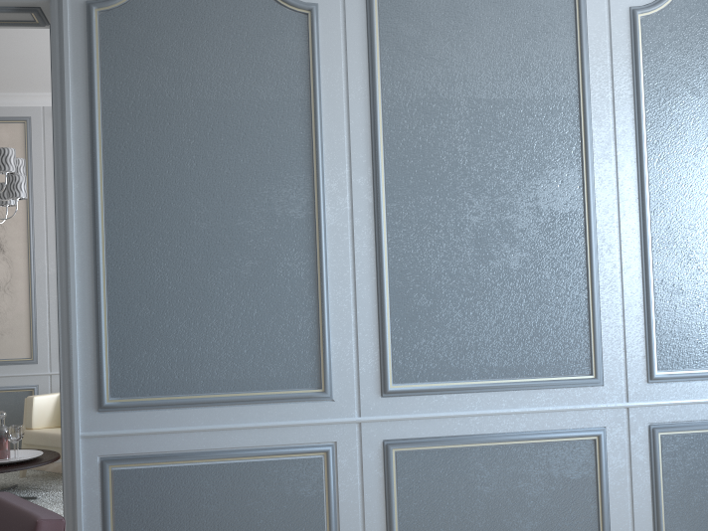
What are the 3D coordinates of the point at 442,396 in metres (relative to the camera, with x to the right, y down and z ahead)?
(0.33, 0.48, 3.24)

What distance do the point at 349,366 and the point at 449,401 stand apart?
0.40m

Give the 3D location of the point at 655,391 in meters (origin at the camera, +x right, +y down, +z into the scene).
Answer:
(1.15, 0.48, 3.37)

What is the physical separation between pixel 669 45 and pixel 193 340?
2.14 meters

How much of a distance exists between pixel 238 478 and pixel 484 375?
0.97 metres

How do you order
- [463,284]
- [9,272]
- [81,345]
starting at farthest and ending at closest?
[9,272] → [463,284] → [81,345]

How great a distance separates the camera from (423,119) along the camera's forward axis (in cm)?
328

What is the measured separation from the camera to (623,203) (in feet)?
11.1

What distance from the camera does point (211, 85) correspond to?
125 inches

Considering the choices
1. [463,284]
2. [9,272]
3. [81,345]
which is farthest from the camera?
[9,272]

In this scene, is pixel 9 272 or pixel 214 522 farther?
pixel 9 272

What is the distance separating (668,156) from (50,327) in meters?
4.74

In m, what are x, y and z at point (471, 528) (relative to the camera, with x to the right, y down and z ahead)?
(0.43, 0.97, 3.23)

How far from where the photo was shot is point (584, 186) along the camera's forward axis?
11.0 ft

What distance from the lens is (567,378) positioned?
331 cm

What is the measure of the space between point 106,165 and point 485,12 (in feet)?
4.95

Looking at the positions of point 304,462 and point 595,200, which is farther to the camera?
point 595,200

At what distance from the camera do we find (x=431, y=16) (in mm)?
3304

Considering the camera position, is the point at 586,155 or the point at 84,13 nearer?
the point at 84,13

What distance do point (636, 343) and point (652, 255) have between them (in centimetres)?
34

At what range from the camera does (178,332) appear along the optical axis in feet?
10.2

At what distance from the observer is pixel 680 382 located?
133 inches

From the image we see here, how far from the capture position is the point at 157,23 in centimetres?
315
